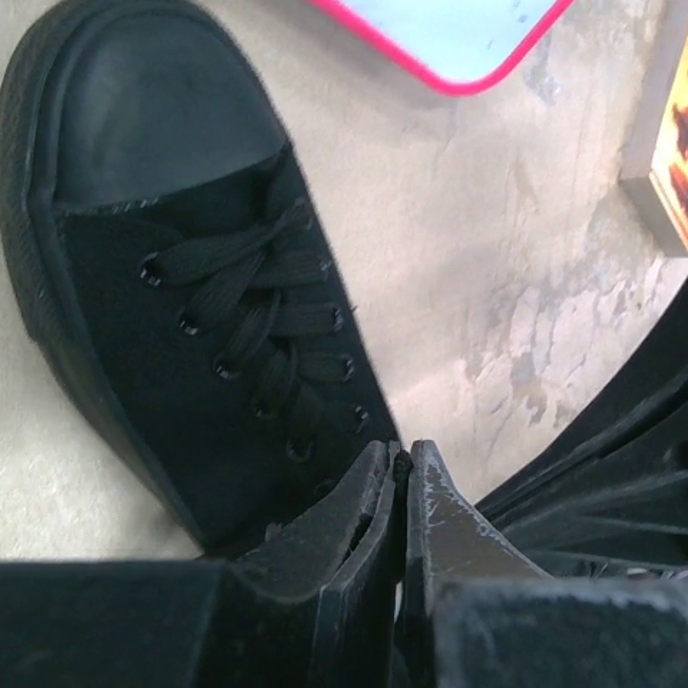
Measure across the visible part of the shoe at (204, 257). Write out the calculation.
Physical size ≈ 8.3 cm
Edges: (26, 323), (316, 217)
Apparent size = √((316 - 26)² + (323 - 217)²) = 309 px
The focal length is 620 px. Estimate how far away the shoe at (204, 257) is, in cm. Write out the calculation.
Distance = focal length · physical size / apparent size = 620 · 8.3 / 309 = 16.7 cm
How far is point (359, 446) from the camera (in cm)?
19.6
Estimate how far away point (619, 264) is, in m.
0.439
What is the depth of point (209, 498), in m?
0.185
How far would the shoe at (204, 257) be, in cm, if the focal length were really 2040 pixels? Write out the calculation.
Distance = focal length · physical size / apparent size = 2040 · 8.3 / 309 = 54.8 cm
